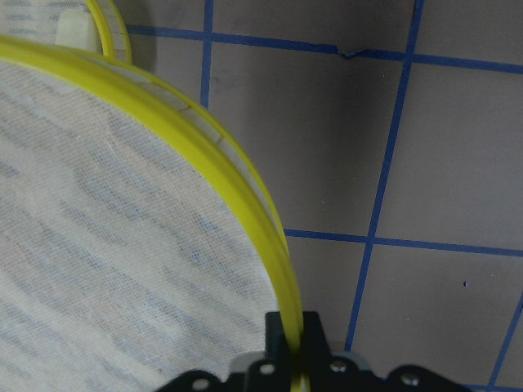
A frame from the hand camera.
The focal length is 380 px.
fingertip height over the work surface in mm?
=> 344
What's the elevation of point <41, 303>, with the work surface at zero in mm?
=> 330
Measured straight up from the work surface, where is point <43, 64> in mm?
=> 364
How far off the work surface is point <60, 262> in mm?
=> 331
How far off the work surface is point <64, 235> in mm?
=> 330
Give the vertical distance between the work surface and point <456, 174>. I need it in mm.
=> 0
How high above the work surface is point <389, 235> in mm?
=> 0
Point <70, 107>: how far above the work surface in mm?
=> 336
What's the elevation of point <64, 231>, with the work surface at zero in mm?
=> 330
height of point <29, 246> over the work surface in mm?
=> 331
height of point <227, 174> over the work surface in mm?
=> 368
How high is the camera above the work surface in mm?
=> 478
